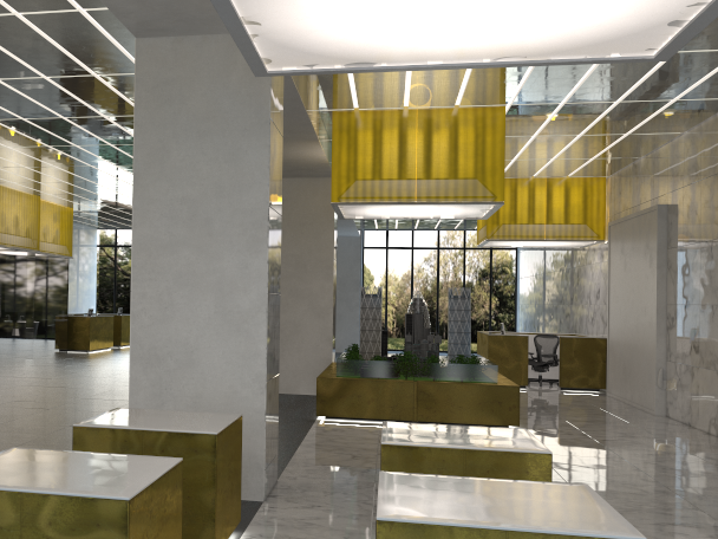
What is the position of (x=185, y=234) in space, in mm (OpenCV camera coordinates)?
(-1981, -409, 11638)

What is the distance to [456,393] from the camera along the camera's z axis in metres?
19.7

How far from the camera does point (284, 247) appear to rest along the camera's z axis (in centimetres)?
2543

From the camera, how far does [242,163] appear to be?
38.2 ft

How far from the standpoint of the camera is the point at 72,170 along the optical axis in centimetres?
2781

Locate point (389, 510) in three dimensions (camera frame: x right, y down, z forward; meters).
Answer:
(0.14, 1.31, 5.67)

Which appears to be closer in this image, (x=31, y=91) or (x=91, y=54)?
(x=91, y=54)

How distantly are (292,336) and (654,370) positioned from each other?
7.94m

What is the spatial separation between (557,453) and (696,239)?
6902 mm

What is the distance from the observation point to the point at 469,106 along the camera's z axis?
19.5 m

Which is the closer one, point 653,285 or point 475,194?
point 475,194

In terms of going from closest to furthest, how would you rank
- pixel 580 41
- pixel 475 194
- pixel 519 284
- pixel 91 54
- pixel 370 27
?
pixel 370 27, pixel 580 41, pixel 91 54, pixel 475 194, pixel 519 284

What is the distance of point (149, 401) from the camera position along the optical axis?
11581 mm

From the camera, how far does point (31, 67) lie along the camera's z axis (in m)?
15.4

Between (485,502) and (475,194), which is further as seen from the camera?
(475,194)

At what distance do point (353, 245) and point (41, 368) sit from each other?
20.2m

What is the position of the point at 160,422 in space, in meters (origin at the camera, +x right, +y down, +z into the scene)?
(-1.77, 1.38, 8.96)

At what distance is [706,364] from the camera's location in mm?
21088

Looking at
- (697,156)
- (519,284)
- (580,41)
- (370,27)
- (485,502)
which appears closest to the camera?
(485,502)

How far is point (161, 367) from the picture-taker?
38.0 feet

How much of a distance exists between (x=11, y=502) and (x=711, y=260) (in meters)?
17.6

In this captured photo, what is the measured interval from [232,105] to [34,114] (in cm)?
897

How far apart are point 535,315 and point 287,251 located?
2092 cm
